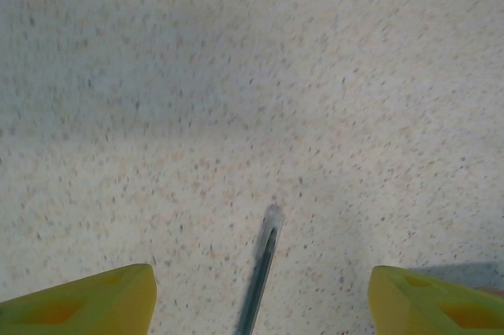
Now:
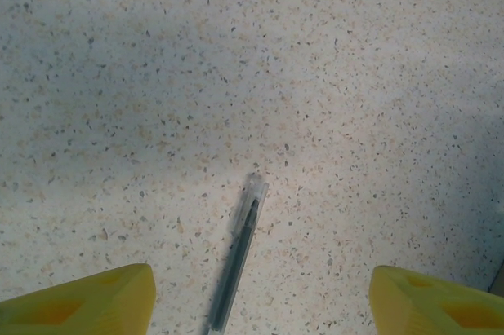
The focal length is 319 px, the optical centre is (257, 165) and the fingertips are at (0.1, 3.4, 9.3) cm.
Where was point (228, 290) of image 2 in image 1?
[252, 304]
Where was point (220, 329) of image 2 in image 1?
out of view
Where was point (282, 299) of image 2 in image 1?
[299, 312]
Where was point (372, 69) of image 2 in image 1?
[379, 102]
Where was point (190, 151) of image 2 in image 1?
[219, 189]
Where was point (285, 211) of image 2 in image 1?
[300, 236]
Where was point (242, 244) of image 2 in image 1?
[263, 266]
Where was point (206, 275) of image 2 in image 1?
[235, 292]
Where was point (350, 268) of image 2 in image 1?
[360, 284]
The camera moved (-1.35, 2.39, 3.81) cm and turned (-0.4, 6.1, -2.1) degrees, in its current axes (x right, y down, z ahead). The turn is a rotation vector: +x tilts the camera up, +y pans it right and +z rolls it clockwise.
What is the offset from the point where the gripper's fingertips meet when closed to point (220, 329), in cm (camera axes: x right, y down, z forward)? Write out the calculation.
Same point in image 1: out of view, so can't triangulate
Estimated depth: about 18.0 cm
Right of the camera = (x - centre x) * depth / focal length = (220 - 257) * 18.0 / 319 = -2.1 cm
Down from the camera = (y - centre y) * depth / focal length = (329 - 165) * 18.0 / 319 = 9.3 cm
Offset = (right, down, depth) - fingertips = (-2.1, 9.3, 18.0) - (0.1, 3.4, 9.3) = (-2.2, 5.9, 8.7) cm
Between the fingers? no
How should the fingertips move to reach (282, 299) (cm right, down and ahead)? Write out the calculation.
Same point in image 1: (299, 312)
Lens distortion: small
Corrected for the turn = (299, 312) rotated by (0.4, -6.1, 2.1) degrees = (259, 309)
Parallax in x = 259 - 282 = -23 px
Pixels from centre = 259 - 257 = 2 px
Depth = (focal length * move right - pixels from centre * move ahead) / parallax = (319 * (-1.35) - 2 * 3.81) / (-23) = (-430.65 - 7.62) / (-23) = -438.27 / (-23) = 19.1 cm
Right of the camera = (x - centre x) * depth / focal length = (282 - 257) * 19.1 / 319 = 1.5 cm
Down from the camera = (y - centre y) * depth / focal length = (299 - 165) * 19.1 / 319 = 8.0 cm
Offset = (right, down, depth) - fingertips = (1.5, 8.0, 19.1) - (0.1, 3.4, 9.3) = (1.4, 4.6, 9.8) cm
Between the fingers? no
